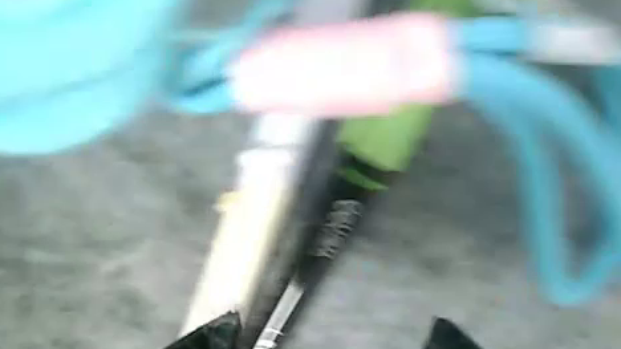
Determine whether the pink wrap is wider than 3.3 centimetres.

nope

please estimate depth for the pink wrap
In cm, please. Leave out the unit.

9.1

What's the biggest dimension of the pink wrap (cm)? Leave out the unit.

3.5

